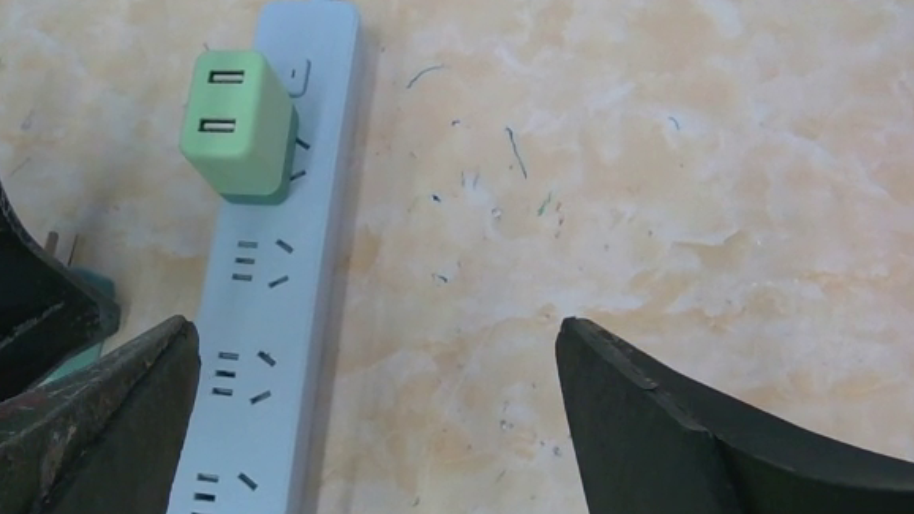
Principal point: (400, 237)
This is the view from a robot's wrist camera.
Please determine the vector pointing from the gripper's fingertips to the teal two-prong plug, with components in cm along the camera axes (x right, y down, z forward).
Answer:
(-4.8, -5.5, 7.2)
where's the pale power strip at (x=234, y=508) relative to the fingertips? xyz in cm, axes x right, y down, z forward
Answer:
(-5.2, 7.1, 8.1)
